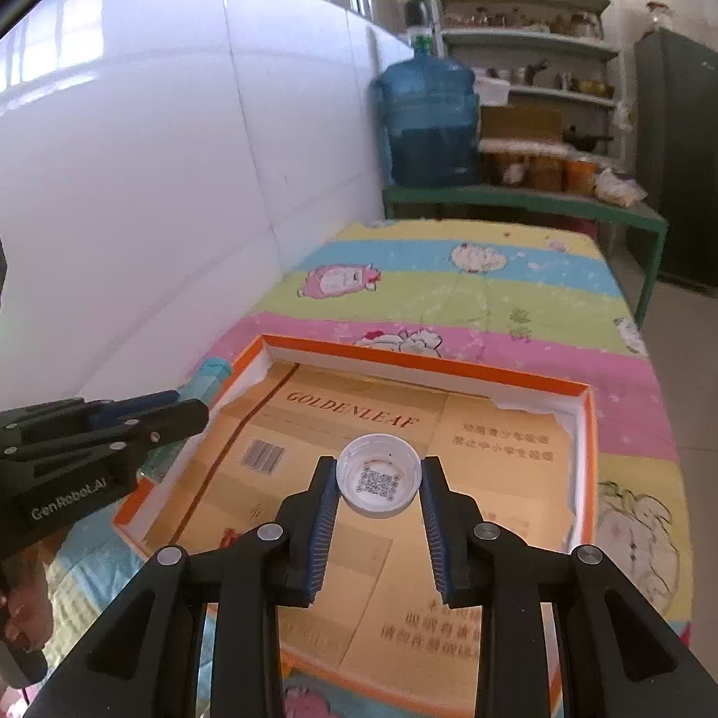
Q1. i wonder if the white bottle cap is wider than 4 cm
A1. nope

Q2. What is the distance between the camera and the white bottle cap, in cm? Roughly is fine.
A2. ~12 cm

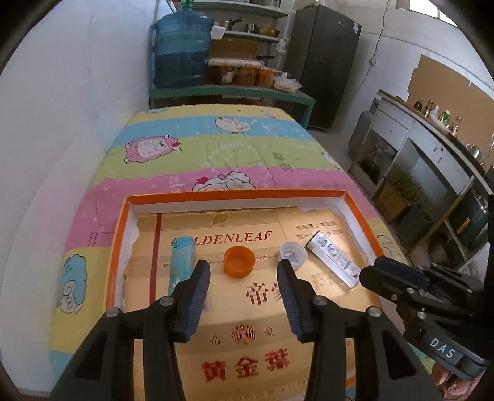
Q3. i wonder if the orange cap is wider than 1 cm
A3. yep

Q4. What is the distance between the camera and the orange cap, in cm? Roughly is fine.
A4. ~18 cm

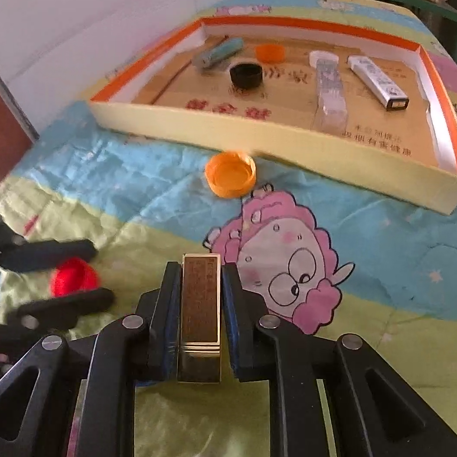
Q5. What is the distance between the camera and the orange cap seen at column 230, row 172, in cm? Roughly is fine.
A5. ~17 cm

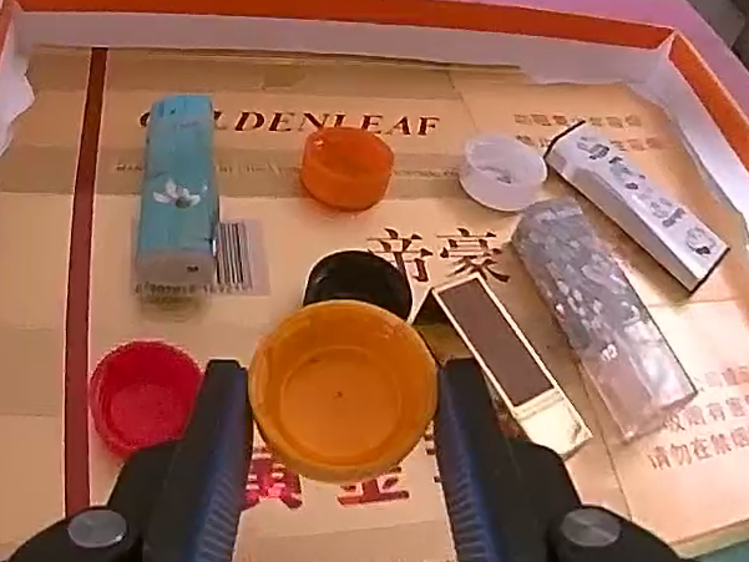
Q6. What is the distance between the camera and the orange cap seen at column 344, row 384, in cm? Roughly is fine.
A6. ~13 cm

